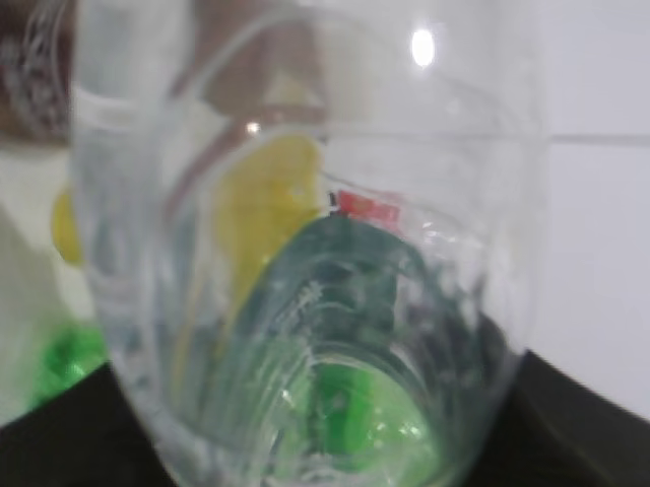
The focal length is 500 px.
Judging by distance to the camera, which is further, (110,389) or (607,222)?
(607,222)

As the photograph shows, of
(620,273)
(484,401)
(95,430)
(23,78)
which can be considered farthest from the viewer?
(620,273)

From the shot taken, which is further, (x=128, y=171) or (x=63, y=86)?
(x=128, y=171)

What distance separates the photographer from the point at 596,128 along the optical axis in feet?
1.103

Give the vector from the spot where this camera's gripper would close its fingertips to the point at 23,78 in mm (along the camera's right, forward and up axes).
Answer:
(-91, 32, 70)

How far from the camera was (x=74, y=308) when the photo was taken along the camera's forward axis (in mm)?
243

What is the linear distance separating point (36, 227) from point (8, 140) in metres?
0.057

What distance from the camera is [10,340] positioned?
8.27 inches

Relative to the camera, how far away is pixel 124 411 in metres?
0.073

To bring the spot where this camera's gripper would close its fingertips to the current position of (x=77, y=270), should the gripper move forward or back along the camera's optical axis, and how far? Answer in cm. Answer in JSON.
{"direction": "forward", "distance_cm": 12.2}

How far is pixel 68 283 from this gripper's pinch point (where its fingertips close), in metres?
0.170

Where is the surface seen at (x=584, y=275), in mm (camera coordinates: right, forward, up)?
(173, 338, -34)

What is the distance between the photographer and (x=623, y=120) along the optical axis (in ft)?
1.097

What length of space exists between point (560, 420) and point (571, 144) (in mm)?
312

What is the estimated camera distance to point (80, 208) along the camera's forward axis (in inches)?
9.52

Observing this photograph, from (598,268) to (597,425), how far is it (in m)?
0.307

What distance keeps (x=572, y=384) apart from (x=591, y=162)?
11.79 inches

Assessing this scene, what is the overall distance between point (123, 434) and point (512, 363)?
63 mm

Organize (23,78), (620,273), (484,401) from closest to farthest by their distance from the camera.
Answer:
(484,401), (23,78), (620,273)

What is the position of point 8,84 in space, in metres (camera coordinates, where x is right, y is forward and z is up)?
(-0.098, 0.155, 0.043)

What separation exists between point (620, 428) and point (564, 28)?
0.338 metres

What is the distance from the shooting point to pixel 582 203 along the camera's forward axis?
337mm

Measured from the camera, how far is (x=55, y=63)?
0.496 feet

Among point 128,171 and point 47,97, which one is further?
point 128,171

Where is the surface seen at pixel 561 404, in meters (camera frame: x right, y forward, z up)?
(0.034, 0.073, -0.026)

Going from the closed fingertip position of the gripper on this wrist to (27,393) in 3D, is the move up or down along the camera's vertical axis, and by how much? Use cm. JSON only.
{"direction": "down", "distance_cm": 4.8}

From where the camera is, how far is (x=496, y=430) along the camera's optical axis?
82 mm
